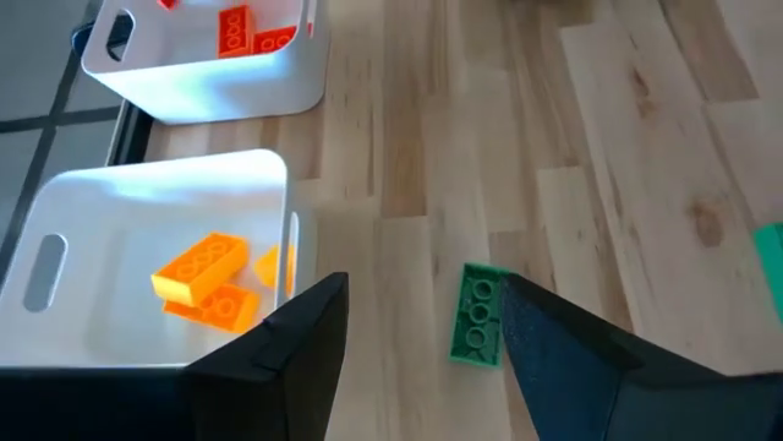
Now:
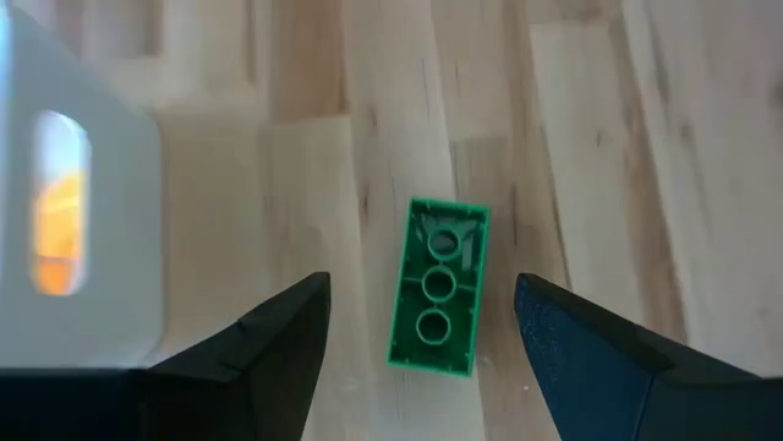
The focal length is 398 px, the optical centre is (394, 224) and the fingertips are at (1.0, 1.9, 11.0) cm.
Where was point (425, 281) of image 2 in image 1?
[471, 311]
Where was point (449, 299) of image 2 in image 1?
[485, 322]
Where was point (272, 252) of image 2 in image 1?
[379, 296]
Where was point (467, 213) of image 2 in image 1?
[497, 273]
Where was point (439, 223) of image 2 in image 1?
[481, 279]
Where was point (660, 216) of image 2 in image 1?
[619, 283]
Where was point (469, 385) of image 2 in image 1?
[497, 371]
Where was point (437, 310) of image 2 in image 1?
[478, 328]
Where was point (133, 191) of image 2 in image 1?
[310, 256]
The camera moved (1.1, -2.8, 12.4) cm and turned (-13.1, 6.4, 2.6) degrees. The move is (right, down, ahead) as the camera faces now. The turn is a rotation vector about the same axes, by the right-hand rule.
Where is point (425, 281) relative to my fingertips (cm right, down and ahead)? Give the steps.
Match in image 1: (471, 311)
Lens distortion: small
Without the rotation = (471, 311) rotated by (13.1, -6.4, -2.6) degrees = (426, 216)
Disparity in y = 216 - 281 = -65 px
Pixels from centre = 216 - 224 = -8 px
Depth = (focal length × move down - pixels from centre × move ahead) / disparity = (398 × (-2.8) - (-8) × 12.4) / (-65) = (-1114.4 - (-99.2)) / (-65) = -1015.2 / (-65) = 15.6 cm
Right of the camera = (x - centre x) × depth / focal length = (425 - 394) × 15.6 / 398 = 1.2 cm
Down from the camera = (y - centre y) × depth / focal length = (281 - 224) × 15.6 / 398 = 2.2 cm
Offset = (right, down, depth) - fingertips = (1.2, 2.2, 15.6) - (1.0, 1.9, 11.0) = (0.2, 0.3, 4.6) cm
Between the fingers? no
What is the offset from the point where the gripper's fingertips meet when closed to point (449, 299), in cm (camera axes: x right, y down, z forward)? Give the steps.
Match in image 1: (485, 322)
Lens distortion: small
Without the rotation = (485, 322) rotated by (13.1, -6.4, -2.6) degrees = (439, 225)
Disparity in y = 225 - 299 = -74 px
Pixels from centre = 225 - 224 = 1 px
Depth = (focal length × move down - pixels from centre × move ahead) / disparity = (398 × (-2.8) - 1 × 12.4) / (-74) = (-1114.4 - 12.4) / (-74) = -1126.8 / (-74) = 15.2 cm
Right of the camera = (x - centre x) × depth / focal length = (449 - 394) × 15.2 / 398 = 2.1 cm
Down from the camera = (y - centre y) × depth / focal length = (299 - 224) × 15.2 / 398 = 2.9 cm
Offset = (right, down, depth) - fingertips = (2.1, 2.9, 15.2) - (1.0, 1.9, 11.0) = (1.1, 1.0, 4.2) cm
Between the fingers? no
